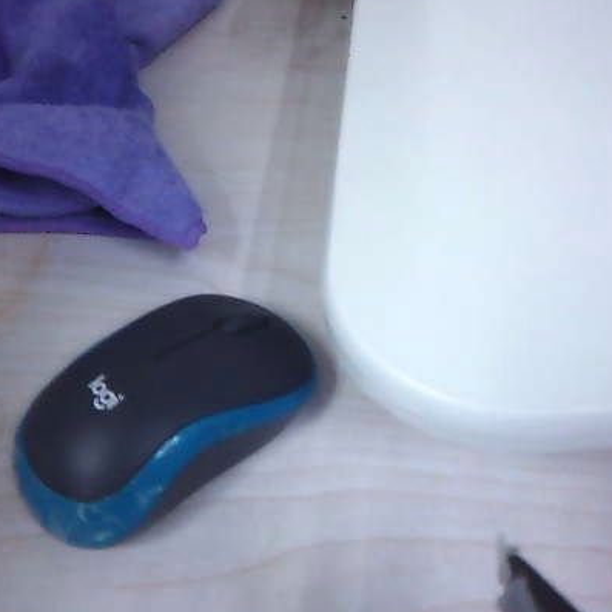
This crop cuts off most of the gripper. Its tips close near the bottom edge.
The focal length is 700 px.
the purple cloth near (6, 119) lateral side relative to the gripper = Left.
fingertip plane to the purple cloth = 0.213 meters.
